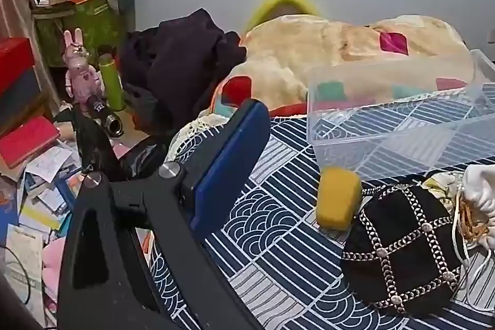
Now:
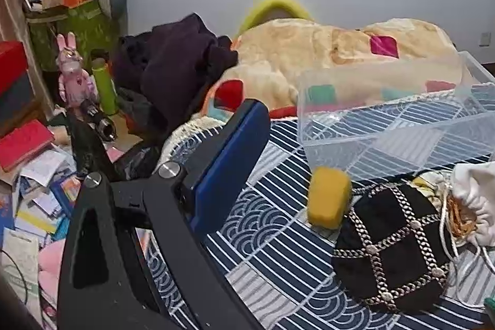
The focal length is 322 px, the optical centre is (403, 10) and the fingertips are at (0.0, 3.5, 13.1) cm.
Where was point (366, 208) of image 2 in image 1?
[376, 210]
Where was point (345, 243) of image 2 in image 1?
[354, 245]
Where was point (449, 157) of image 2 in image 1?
[460, 158]
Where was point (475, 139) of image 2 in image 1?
[487, 139]
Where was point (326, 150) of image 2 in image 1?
[336, 150]
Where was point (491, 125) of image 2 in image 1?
out of view
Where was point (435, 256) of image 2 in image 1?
[446, 259]
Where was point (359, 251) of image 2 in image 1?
[369, 254]
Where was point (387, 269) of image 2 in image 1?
[397, 272]
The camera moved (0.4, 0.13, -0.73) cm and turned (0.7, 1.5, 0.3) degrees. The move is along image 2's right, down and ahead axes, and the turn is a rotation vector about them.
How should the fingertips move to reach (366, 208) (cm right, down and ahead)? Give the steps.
Match in image 1: (376, 210)
Lens distortion: too large to triangulate
Depth ~ 23.1 cm
Right of the camera ~ -3.2 cm
Down from the camera ~ 16.5 cm
From the fingertips = (right, down, depth) - fingertips = (-3.2, 16.5, 23.1) - (0.0, 3.5, 13.1) = (-3.2, 13.0, 10.0) cm
Between the fingers? no
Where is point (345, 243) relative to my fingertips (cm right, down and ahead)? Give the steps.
Match in image 1: (354, 245)
Lens distortion: too large to triangulate
Depth ~ 20.6 cm
Right of the camera ~ -4.7 cm
Down from the camera ~ 18.7 cm
From the fingertips = (right, down, depth) - fingertips = (-4.7, 18.7, 20.6) - (0.0, 3.5, 13.1) = (-4.7, 15.2, 7.5) cm
Between the fingers? no
